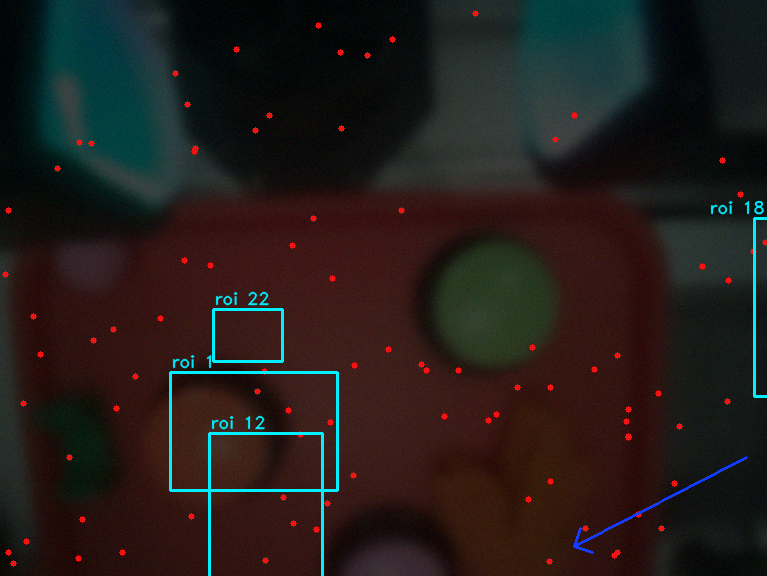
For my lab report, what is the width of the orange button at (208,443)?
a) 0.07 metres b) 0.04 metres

a)

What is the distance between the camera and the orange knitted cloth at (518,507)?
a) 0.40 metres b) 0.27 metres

b)

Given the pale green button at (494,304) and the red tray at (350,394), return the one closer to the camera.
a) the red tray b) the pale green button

b)

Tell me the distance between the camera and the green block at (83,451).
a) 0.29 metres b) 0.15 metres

a)

